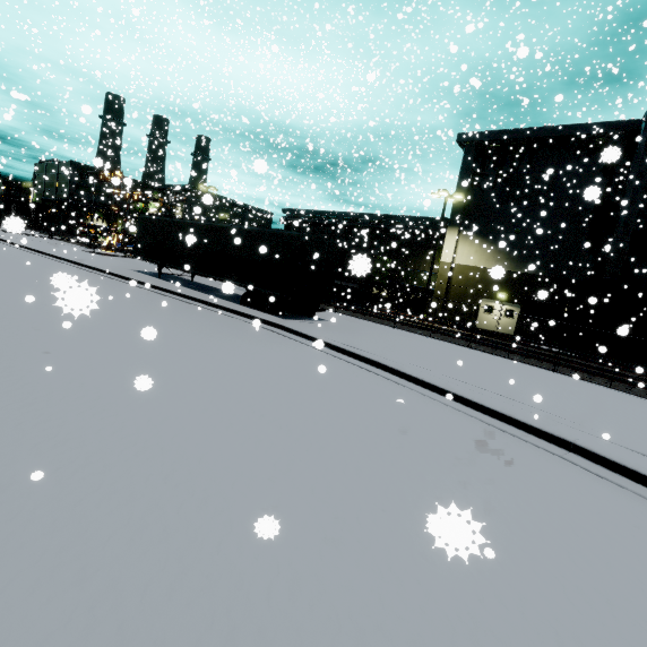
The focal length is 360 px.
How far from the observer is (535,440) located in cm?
692

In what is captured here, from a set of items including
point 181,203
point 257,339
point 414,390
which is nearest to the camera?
point 414,390

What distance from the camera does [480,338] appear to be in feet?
65.7

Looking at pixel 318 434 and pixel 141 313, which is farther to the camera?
pixel 141 313

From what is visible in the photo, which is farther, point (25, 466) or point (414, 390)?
point (414, 390)

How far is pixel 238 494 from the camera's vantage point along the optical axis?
3994 millimetres

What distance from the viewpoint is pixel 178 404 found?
601 centimetres

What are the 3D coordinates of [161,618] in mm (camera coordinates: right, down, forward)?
(-1107, 2015, 2585)

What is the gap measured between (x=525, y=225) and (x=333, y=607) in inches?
1213

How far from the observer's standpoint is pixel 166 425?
5.23 m

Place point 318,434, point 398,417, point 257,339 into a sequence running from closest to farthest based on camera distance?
point 318,434
point 398,417
point 257,339

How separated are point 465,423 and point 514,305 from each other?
24.3 meters

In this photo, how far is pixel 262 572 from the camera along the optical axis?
10.1 feet

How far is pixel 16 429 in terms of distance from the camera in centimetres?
456

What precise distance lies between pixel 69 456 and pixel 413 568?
12.6 ft

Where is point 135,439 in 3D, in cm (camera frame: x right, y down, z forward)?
(-240, 147, 476)

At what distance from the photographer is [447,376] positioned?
33.2 feet

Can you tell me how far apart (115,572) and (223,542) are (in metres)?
0.83

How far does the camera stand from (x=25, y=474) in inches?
149

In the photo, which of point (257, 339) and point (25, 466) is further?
point (257, 339)

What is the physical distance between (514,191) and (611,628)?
1219 inches

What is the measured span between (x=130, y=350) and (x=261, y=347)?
137 inches

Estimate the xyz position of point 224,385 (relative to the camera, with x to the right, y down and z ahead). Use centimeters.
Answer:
(-193, 120, 722)
